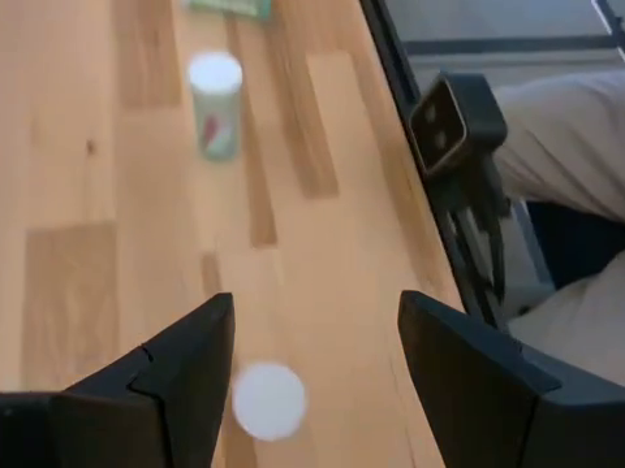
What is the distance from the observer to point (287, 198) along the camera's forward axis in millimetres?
249

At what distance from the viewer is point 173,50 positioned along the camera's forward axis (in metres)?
0.274

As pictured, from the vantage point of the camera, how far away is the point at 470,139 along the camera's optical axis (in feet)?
0.734

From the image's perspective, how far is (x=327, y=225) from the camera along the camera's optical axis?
0.812 ft

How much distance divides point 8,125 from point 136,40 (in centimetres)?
9.7

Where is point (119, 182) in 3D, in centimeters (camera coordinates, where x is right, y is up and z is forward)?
(-11.1, 2.9, 23.2)

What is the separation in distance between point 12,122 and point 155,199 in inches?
3.88

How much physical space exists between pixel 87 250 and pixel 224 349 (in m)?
0.161

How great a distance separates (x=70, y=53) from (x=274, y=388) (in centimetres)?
24.7

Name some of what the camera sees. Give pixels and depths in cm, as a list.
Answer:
- upright white-capped bottle (268, 399): 14.8 cm
- upright teal bottle (215, 105): 20.4 cm

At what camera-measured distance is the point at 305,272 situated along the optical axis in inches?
9.22

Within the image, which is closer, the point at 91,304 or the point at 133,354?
the point at 133,354

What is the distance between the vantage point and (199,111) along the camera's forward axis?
0.210 metres

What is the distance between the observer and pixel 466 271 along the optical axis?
25.2 cm

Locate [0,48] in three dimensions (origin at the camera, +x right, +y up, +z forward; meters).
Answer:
(-0.197, 0.118, 0.250)

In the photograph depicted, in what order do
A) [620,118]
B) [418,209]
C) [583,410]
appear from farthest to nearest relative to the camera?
[620,118] > [418,209] > [583,410]

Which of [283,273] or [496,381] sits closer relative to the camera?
[496,381]

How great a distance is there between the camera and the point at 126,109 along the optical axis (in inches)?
9.88
